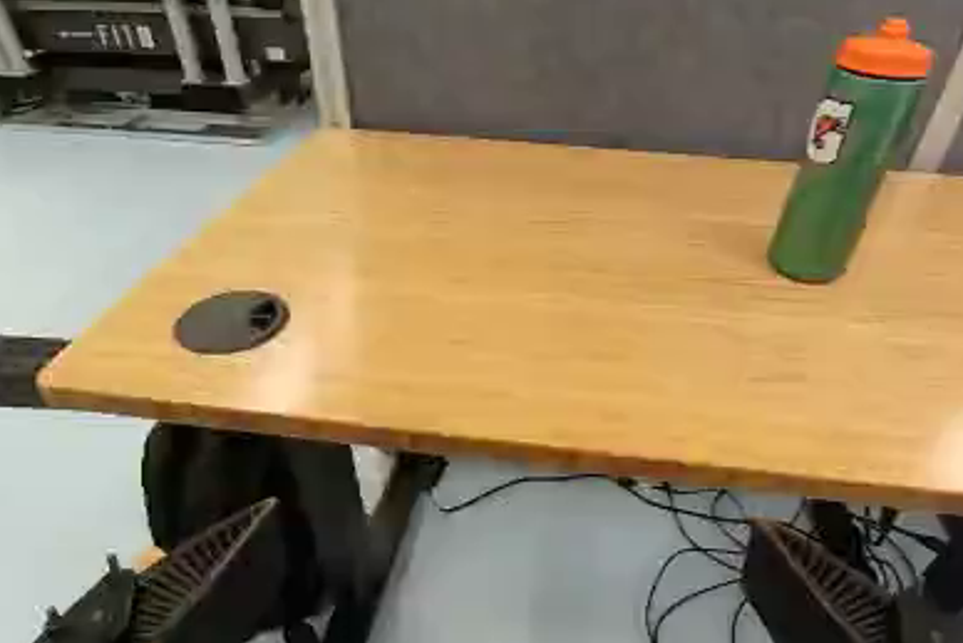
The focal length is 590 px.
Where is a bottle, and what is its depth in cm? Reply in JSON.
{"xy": [882, 68], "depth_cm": 45.1}
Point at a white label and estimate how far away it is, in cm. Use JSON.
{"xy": [827, 130], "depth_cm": 49.8}
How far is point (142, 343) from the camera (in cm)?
48.0
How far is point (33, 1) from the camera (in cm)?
252.2
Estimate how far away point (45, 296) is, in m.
1.771
